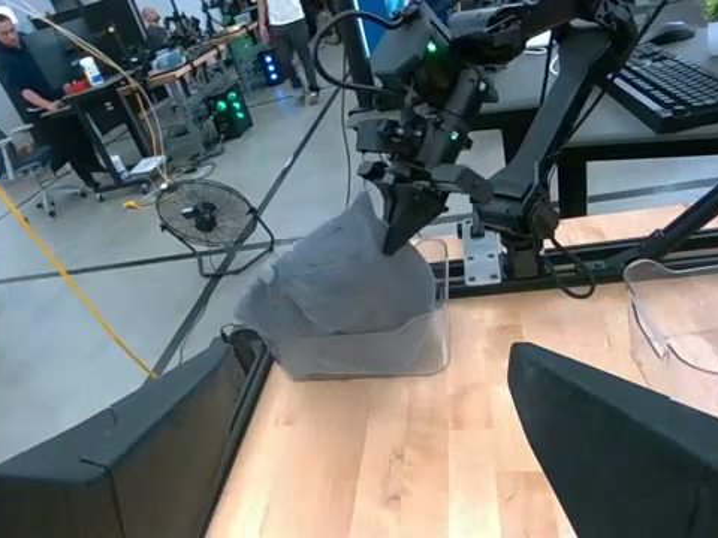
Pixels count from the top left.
Need to know how much deeper the point at column 255, row 320 is than the point at column 620, row 484.
roughly 52cm
Which is closer to where the photo was taken from, the point at column 6, row 171 or the point at column 609, row 298?
the point at column 609, row 298
which is deeper the point at column 133, row 162 or the point at column 53, row 389
the point at column 133, row 162
What is the true 3D distance from the point at column 255, row 320 to the point at column 609, row 298?
roughly 46cm
The point at column 133, row 162 to the point at column 53, row 389, how far?
roughly 307cm
What depth would a depth sensor at the camera report for the point at column 240, row 178?
roughly 401cm
What's the spatial distance between the point at column 240, row 178 and the point at column 620, row 484?
roughly 414cm
